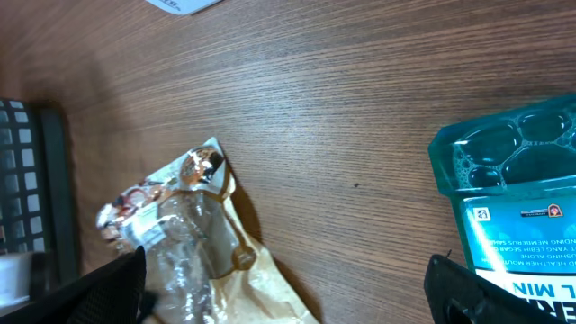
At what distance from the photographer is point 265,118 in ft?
0.782

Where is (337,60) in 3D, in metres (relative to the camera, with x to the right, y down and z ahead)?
(0.035, -0.068, 0.198)

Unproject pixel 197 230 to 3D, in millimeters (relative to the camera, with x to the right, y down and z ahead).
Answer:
(-75, 60, 251)

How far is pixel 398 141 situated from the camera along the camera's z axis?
0.597 feet

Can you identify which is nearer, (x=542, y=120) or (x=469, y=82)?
(x=542, y=120)

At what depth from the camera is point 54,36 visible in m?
0.453

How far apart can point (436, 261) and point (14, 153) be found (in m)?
0.560

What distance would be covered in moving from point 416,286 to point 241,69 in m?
0.207

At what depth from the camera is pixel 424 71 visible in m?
0.169

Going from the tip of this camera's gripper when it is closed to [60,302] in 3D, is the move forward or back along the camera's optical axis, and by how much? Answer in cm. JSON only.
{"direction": "back", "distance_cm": 3.3}

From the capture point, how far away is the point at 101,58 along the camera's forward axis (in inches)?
14.90

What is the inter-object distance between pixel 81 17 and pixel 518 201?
0.515 meters

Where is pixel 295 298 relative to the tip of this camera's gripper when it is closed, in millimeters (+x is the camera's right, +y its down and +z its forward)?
(9, 77, 143)

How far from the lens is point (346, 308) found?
0.215 m

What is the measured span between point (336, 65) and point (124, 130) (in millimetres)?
290

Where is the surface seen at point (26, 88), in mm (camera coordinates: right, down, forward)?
(-492, -137, 549)

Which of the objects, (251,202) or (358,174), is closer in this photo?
(358,174)

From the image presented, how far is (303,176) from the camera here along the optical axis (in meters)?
0.224

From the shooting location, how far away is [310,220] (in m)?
0.224

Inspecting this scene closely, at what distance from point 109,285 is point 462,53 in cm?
18.8

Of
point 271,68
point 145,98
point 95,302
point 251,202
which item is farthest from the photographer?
point 145,98

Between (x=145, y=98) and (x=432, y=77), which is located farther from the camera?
(x=145, y=98)

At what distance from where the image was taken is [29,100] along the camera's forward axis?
0.547 metres

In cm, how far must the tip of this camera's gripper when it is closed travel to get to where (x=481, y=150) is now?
9.9

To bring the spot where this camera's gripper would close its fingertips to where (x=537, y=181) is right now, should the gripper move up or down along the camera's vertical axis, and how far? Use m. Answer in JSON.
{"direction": "up", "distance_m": 0.027}

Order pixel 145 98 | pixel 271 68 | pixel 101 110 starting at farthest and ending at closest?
1. pixel 101 110
2. pixel 145 98
3. pixel 271 68

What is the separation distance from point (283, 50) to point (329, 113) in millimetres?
62
